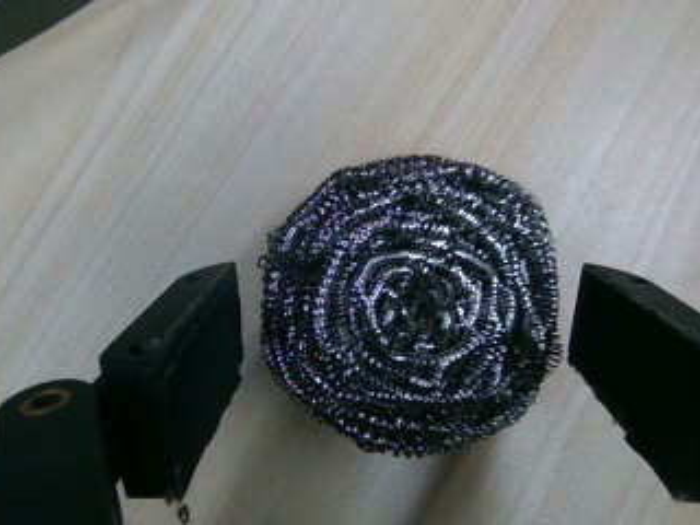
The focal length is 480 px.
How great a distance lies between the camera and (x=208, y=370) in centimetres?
8.2

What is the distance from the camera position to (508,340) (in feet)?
0.267

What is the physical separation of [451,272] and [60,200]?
0.101 metres

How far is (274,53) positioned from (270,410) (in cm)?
9.3

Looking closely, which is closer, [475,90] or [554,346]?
[554,346]

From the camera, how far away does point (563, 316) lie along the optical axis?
122 mm

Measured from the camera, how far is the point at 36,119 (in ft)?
0.409

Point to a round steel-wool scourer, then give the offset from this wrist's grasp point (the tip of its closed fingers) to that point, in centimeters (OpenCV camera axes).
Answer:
[410,300], offset (-0.3, -0.1, -3.1)

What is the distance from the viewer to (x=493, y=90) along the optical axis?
5.08 inches

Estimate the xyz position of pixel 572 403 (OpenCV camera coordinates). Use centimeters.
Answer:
(5.7, 3.6, 11.9)

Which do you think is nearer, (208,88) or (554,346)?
(554,346)

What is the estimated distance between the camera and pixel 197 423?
7.7cm

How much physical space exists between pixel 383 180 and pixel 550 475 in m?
0.086

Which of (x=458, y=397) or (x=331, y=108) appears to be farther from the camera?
(x=331, y=108)

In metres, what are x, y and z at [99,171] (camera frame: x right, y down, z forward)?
(-0.064, -0.023, 0.123)

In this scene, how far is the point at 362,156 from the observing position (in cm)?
12.6

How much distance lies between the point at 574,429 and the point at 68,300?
5.14 inches

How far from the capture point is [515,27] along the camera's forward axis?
5.18 inches
